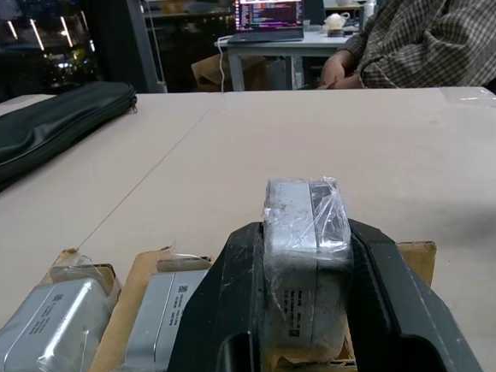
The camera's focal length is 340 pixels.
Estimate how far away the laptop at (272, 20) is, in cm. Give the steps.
True span ~ 28.1 cm
Edges: (235, 20), (302, 20)
Span in pixels = 302 - 235 = 67 px
Distance = focal length * true span / span in pixels = 340 * 28.1 / 67 = 142.6 cm
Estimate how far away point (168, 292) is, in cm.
12.3
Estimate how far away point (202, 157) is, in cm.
33.8
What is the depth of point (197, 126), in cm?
42.2
